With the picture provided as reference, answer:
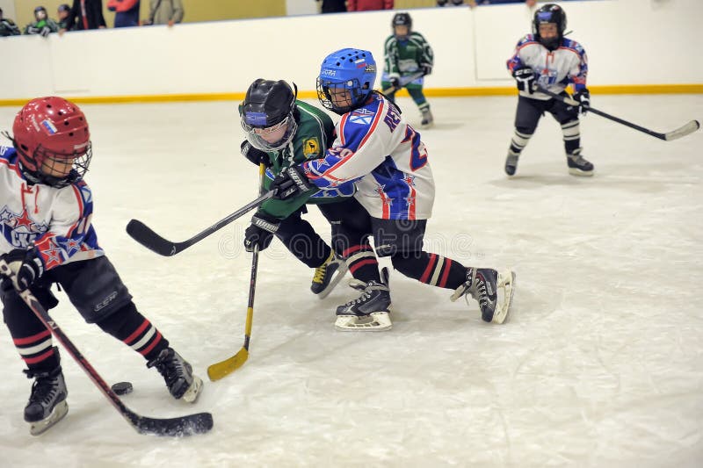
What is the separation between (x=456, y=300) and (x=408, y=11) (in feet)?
18.7

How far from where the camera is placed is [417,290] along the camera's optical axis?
271cm

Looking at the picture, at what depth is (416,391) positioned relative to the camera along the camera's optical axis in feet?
6.40

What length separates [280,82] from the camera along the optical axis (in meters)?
2.25

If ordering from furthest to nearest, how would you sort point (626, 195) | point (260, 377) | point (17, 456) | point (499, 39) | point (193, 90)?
point (193, 90)
point (499, 39)
point (626, 195)
point (260, 377)
point (17, 456)

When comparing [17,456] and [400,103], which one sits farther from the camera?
[400,103]

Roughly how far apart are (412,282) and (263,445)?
1180 mm

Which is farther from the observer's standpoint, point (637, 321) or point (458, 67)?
point (458, 67)

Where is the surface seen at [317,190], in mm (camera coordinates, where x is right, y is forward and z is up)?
(-97, 2268, 126)

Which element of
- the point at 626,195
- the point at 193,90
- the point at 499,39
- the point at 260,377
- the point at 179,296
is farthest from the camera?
the point at 193,90

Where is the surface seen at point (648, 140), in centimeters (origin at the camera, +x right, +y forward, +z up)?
(189, 504, 60)

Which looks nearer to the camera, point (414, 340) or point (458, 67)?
point (414, 340)

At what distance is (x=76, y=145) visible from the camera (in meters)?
1.77

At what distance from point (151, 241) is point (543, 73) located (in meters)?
2.74

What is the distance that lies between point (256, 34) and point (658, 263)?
6.49 meters

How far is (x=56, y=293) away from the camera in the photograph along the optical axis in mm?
2842

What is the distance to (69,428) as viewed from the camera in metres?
1.86

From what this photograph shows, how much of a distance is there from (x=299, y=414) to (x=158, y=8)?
843cm

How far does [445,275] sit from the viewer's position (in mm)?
2367

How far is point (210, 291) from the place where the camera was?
2.77 m

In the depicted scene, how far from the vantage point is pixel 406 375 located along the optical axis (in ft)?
6.71

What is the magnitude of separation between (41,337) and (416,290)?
4.14ft

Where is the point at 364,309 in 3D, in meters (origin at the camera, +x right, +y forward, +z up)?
(0.04, 2.38, -0.23)
